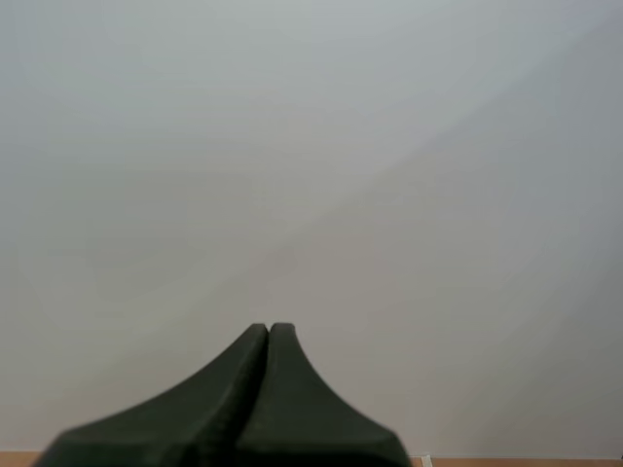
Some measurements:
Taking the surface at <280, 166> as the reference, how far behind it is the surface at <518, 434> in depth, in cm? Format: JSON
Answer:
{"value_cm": 14.0}
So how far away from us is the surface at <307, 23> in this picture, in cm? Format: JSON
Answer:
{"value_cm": 29.9}
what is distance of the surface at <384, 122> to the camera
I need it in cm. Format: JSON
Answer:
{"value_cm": 32.6}
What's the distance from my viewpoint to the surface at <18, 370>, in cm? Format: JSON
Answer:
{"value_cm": 43.8}
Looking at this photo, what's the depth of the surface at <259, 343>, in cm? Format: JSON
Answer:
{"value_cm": 10.2}
